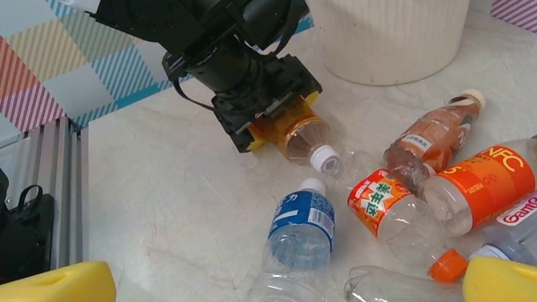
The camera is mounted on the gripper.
A puck slides from the brown bottle @ [430, 140] horizontally toward the right border of the image. Will it go over the image's central vertical line? no
A box must be placed so both the brown bottle @ [430, 140] and the blue-labelled bottle @ [300, 225] are to its right in the image. Which one should it sit just beside, the brown bottle @ [430, 140] or the blue-labelled bottle @ [300, 225]? the blue-labelled bottle
If the orange-labelled bottle @ [488, 180] were pushed farther away from the gripper in the camera view, which side of the gripper would it end up on, right or left? right
Is it wrong to say that the blue-labelled bottle @ [300, 225] sits right of the orange-labelled bottle @ [488, 180] from the camera's point of view? yes
